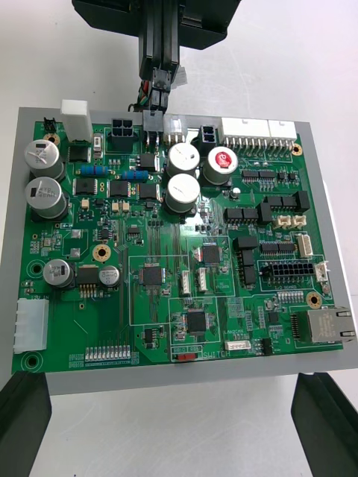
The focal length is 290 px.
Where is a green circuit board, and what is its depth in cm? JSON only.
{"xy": [260, 300], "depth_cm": 16.2}
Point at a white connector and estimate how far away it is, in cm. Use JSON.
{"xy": [305, 246], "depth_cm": 17.2}
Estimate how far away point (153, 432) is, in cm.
27.4
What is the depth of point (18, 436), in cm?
7.7
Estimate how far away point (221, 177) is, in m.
0.167
